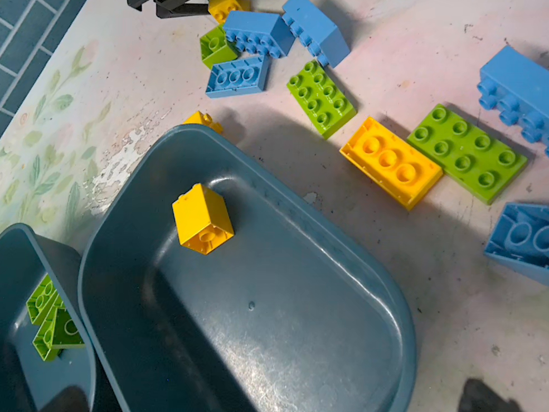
1. Rotate this picture by 180°. Which side is the green brick located at [477, 161] on relative to the yellow brick located at [203, 221], left or right?
left
2. To slide the green brick located at [477, 161] toward the yellow brick located at [203, 221], which way should I push it, right or left, from the camera's view?
left
